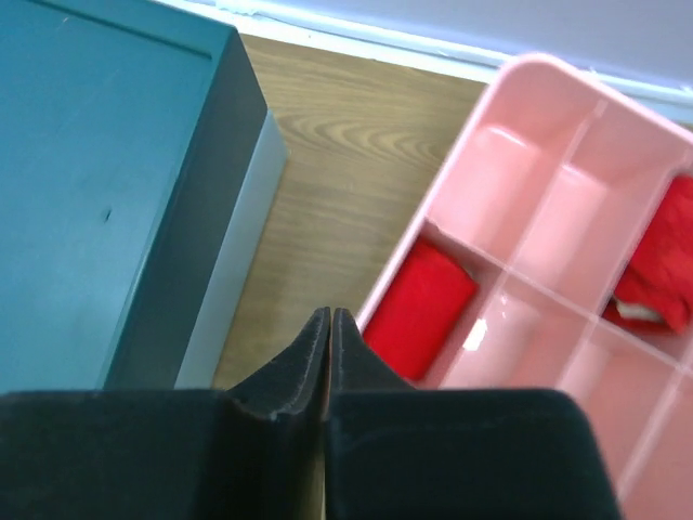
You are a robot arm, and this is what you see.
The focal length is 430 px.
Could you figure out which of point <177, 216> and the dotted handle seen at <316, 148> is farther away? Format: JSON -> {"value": null}
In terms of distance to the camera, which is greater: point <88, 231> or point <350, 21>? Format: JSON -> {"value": "point <350, 21>"}
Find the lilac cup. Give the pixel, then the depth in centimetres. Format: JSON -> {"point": null, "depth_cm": null}
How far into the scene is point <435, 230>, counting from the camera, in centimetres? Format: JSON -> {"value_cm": 25.5}
